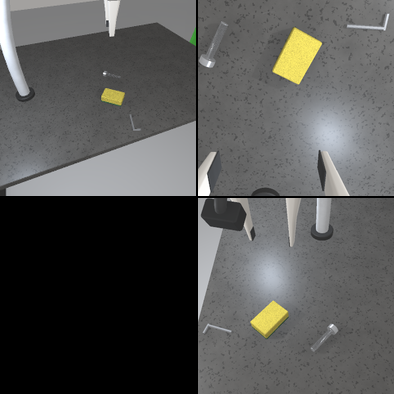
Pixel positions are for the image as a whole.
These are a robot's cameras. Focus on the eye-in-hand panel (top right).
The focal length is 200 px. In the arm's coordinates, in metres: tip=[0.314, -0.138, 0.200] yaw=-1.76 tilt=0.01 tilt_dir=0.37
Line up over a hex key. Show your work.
Hex key: pixel (369, 26)
Spot straight below the gripper: (279, 67)
Offset right in the image: about 0.187 m
Offset up in the image: about 0.081 m
Image right, in the arm's axes = (cos(yaw), sin(yaw)) = (cos(-1.76), sin(-1.76)) = (-0.188, -0.982)
Image up, in the arm's axes = (-sin(yaw), cos(yaw)) = (0.982, -0.188)
Move = offset right * image right + offset up * image up = 0.187 * (-0.188, -0.982) + 0.081 * (0.982, -0.188) = (0.044, -0.199) m
Target = tip + move = (0.314, -0.138) + (0.044, -0.199) = (0.358, -0.337) m
Length of the move = sqrt(0.044^2 + (-0.199)^2) = 0.204 m
Lined up already (within 0.02 m)? 0.204 >= 0.02, so no
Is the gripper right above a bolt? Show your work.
Bolt: pixel (213, 46)
Spot straight below the gripper: (279, 67)
Offset right in the image: about -0.132 m
Offset up in the image: about 0.039 m
Image right, in the arm's axes = (cos(yaw), sin(yaw)) = (cos(-1.76), sin(-1.76)) = (-0.188, -0.982)
Image up, in the arm's axes = (-sin(yaw), cos(yaw)) = (0.982, -0.188)
Move = offset right * image right + offset up * image up = -0.132 * (-0.188, -0.982) + 0.039 * (0.982, -0.188) = (0.063, 0.122) m
Target = tip + move = (0.314, -0.138) + (0.063, 0.122) = (0.377, -0.016) m
Length of the move = sqrt(0.063^2 + 0.122^2) = 0.137 m
Lined up (within 0.02 m)? 0.137 >= 0.02, so no
